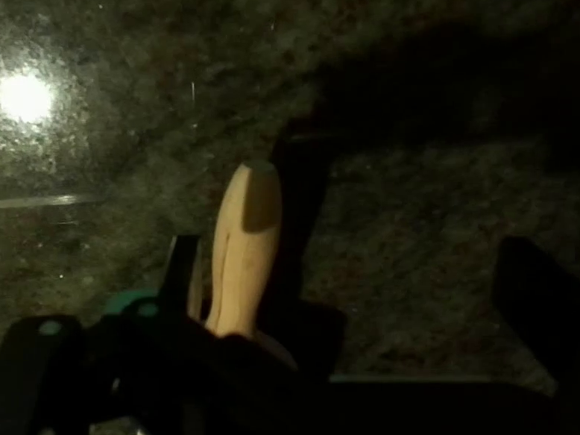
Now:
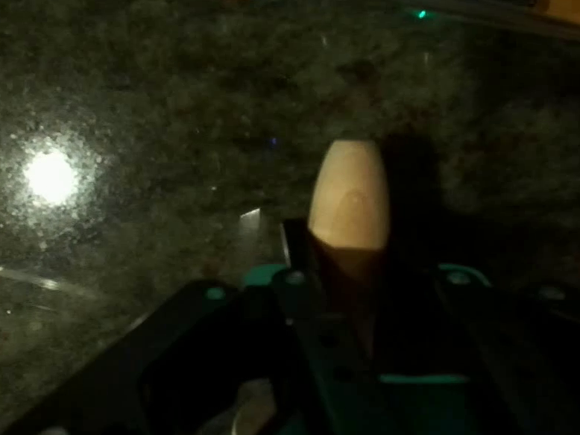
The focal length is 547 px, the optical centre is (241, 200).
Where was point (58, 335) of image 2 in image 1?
[109, 281]
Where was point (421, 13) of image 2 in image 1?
out of view
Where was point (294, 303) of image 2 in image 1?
on the gripper
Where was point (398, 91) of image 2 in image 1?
out of view
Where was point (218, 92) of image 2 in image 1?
[170, 39]
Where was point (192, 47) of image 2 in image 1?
[132, 4]
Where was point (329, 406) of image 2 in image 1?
on the gripper
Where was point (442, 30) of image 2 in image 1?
out of view
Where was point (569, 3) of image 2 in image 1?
out of view
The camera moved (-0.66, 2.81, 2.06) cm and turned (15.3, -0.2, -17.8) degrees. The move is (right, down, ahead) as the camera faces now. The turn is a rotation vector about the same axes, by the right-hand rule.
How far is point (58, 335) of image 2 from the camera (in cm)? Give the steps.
Same point in image 1: (109, 281)
Lens distortion: small
With the camera's turn undone = (109, 281) rotated by (-15.3, 0.2, 17.8) degrees = (59, 389)
Shift in y = 389 − 335 = 54 px
Pixels from centre = 389 − 200 = 189 px
Depth = (focal length × move down − pixels from centre × move ahead) ÷ shift = (547 × 2.81 − 189 × 2.06) ÷ 54 = (1537.07 − 389.34) ÷ 54 = 1147.73 ÷ 54 = 21.3 cm
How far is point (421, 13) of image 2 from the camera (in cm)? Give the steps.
Same point in image 1: out of view, so can't triangulate
Depth by eye ≈ 18.4 cm
